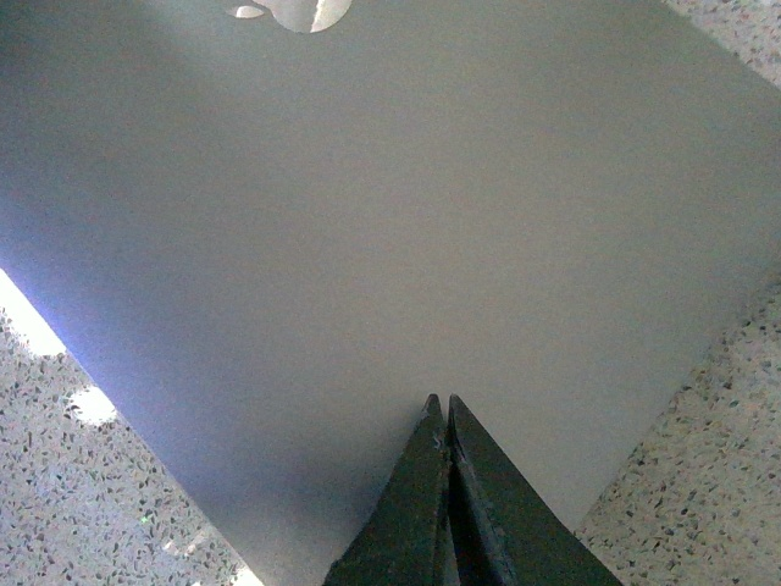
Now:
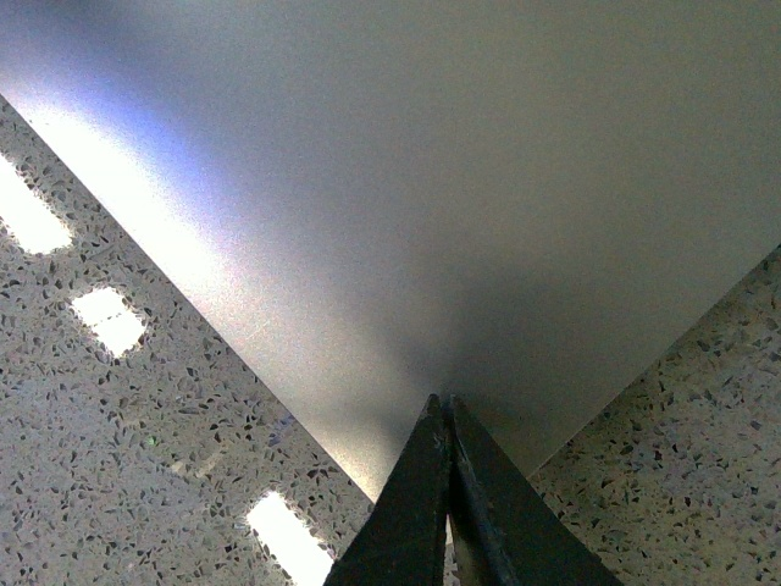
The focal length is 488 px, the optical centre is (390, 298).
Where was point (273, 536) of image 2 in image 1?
out of view
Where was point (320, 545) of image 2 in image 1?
out of view
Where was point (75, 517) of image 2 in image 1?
out of view
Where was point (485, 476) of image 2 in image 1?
on the gripper
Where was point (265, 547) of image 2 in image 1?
out of view
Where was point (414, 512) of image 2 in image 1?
on the gripper
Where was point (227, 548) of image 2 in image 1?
out of view
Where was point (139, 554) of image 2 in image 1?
out of view
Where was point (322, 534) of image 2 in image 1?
out of view
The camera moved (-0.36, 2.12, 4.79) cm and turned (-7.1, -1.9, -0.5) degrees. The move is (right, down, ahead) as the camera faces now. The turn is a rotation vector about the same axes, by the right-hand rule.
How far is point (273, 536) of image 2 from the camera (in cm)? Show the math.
Match in image 1: out of view, so can't triangulate
Depth ≈ 12.7 cm
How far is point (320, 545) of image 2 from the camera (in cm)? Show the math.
Match in image 1: out of view, so can't triangulate
Depth ≈ 12.5 cm
